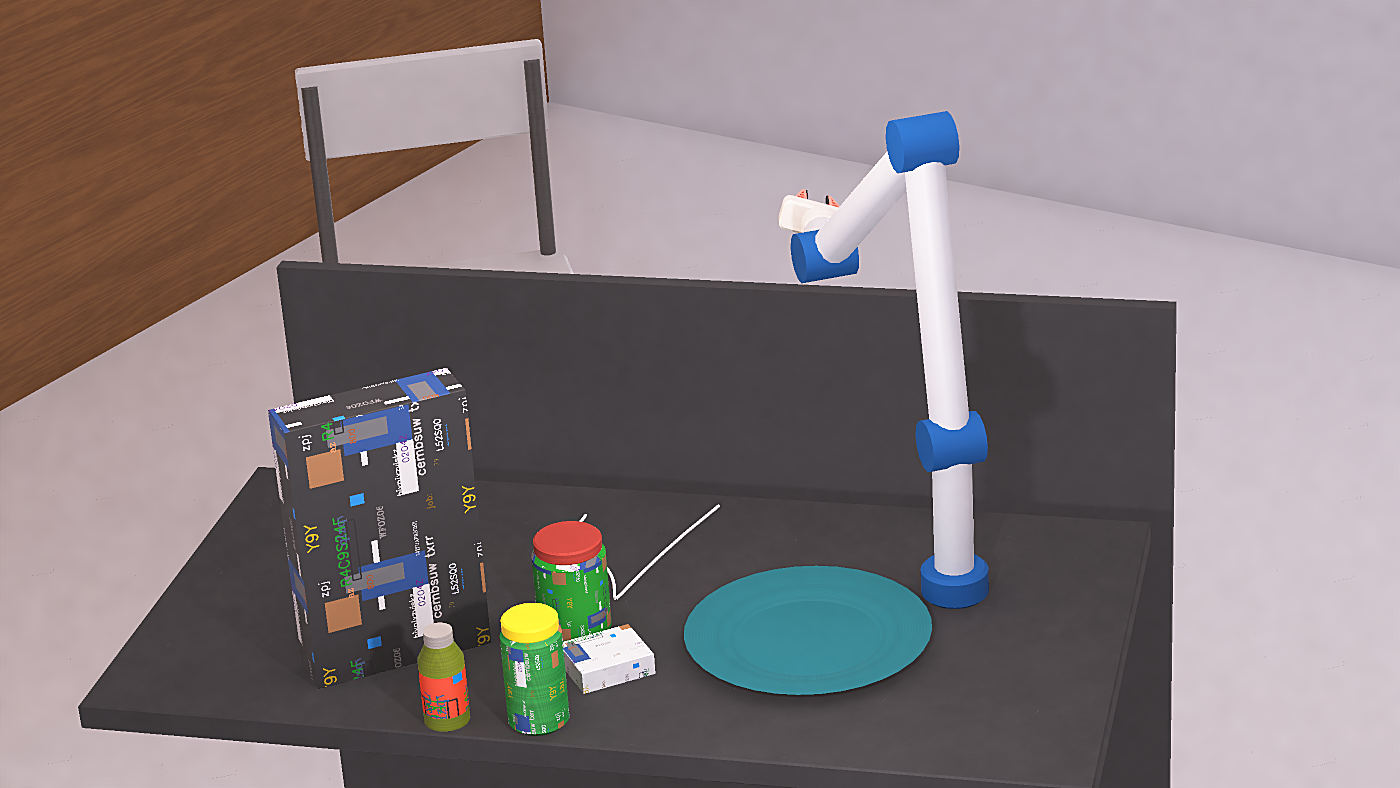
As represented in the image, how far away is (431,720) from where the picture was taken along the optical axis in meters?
3.16

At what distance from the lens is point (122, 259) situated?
6.24 m

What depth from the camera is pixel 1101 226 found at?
6523 millimetres

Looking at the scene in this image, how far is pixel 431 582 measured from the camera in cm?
325.4

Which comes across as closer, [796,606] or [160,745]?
[796,606]

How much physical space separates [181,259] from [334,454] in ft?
10.93

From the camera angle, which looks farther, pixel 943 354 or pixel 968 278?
pixel 968 278

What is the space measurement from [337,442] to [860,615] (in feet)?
1.96

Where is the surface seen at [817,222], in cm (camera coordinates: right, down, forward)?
(13.0, -19.0, 341.8)

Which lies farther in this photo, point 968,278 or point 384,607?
point 968,278

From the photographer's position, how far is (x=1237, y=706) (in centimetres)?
484.4

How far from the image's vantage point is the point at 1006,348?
11.772 feet

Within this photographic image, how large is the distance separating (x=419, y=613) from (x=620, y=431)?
0.57m

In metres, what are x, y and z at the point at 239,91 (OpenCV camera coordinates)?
(-0.958, -0.629, 6.426)

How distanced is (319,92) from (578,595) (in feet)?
7.04

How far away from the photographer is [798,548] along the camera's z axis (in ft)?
11.35

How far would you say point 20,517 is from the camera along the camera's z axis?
18.497ft
